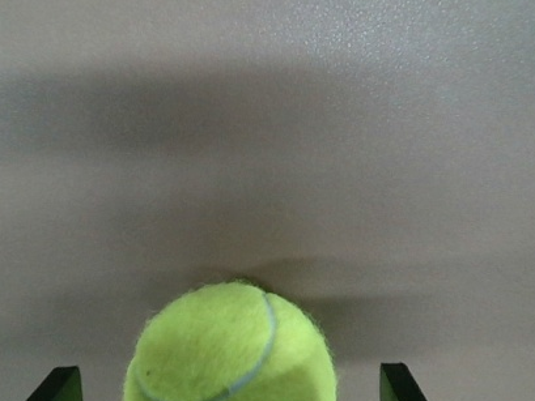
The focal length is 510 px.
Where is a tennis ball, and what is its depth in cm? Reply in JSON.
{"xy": [230, 389], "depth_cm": 14.1}
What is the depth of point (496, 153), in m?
0.173
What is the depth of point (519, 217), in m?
0.178
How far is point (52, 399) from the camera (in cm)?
13.0
